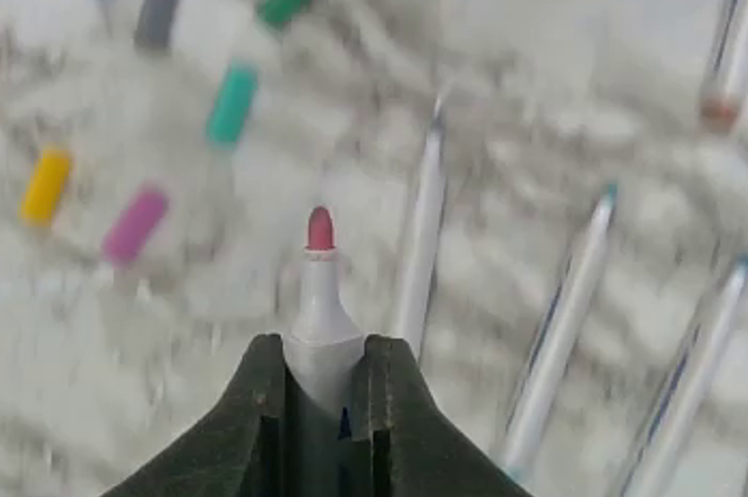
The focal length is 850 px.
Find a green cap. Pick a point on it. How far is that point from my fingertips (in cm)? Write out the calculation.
Where the fingertips would meet: at (333, 351), depth ≈ 14.9 cm
Green cap: at (232, 103), depth ≈ 32.5 cm
Ahead = object depth - fingertip depth = 32.5 - 14.9 = 17.6 cm
Right of the fingertips ≈ -4.7 cm
Down from the fingertips ≈ -7.4 cm
Distance = sqrt(ahead^2 + right^2 + down^2) = sqrt(17.6^2 + (-4.7)^2 + (-7.4)^2) = 19.7 cm
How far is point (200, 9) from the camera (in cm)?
33.6
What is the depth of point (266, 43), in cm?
33.0
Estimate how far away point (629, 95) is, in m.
0.300
